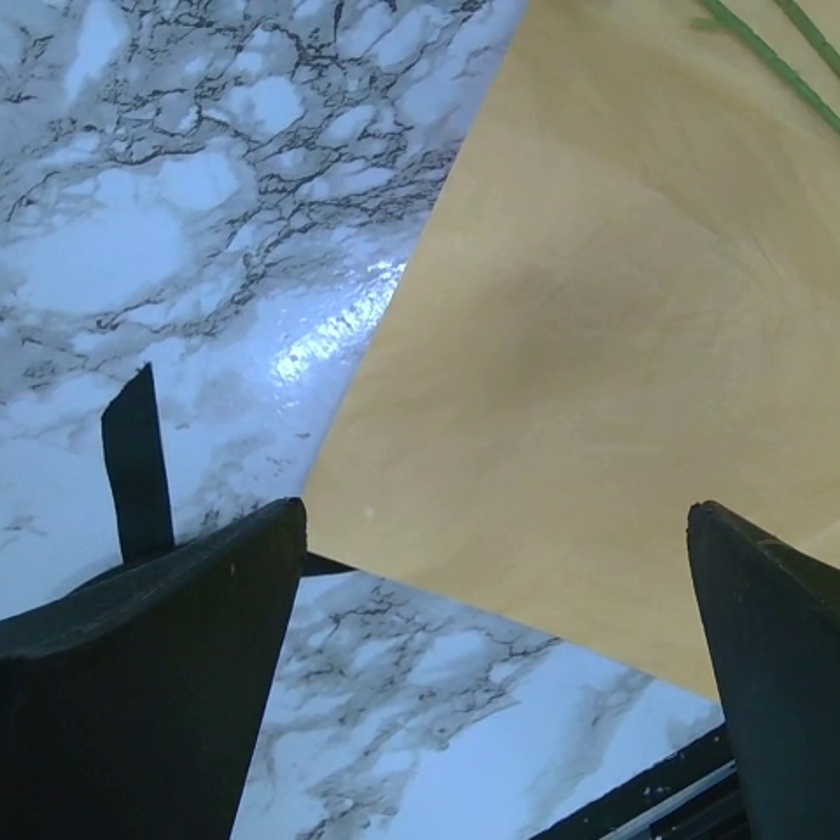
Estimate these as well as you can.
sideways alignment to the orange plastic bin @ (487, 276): Not in the image.
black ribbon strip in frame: Yes.
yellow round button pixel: Not in view.
